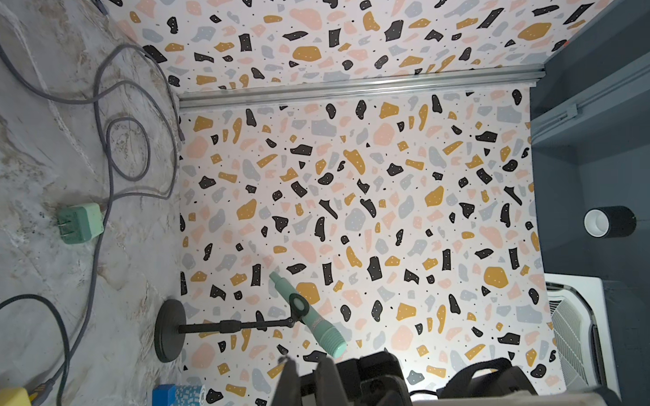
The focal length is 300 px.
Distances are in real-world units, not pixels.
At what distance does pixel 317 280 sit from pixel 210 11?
0.598 meters

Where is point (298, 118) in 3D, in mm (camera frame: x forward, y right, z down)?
(806, -75, -211)

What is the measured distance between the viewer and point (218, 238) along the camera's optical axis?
76.1cm

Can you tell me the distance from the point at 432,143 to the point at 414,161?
69 mm

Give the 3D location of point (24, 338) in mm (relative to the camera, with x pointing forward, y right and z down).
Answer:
(293, -314, 133)

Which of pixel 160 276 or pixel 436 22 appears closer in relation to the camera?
pixel 160 276

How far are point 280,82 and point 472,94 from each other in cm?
52.2

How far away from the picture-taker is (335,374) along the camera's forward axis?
0.273 feet

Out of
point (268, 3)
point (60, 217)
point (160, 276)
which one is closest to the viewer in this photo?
point (60, 217)

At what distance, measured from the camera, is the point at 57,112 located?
355 millimetres

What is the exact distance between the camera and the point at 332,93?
31.45 inches

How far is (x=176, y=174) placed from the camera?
0.681 meters

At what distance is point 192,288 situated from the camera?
74.5 cm

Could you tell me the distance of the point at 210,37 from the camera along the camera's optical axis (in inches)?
22.91

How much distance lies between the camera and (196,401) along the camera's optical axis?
583 millimetres

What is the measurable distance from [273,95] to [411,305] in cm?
63.3

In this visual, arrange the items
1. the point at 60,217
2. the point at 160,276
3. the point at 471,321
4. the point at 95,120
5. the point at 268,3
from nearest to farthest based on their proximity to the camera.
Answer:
the point at 60,217
the point at 95,120
the point at 268,3
the point at 160,276
the point at 471,321

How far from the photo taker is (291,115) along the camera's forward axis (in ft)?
2.643

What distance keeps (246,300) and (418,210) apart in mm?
506

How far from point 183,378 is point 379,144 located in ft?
2.459

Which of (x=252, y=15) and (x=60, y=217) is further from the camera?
(x=252, y=15)

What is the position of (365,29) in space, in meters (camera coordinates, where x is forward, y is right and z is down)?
(0.619, 0.080, -0.328)

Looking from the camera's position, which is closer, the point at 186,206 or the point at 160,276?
the point at 160,276
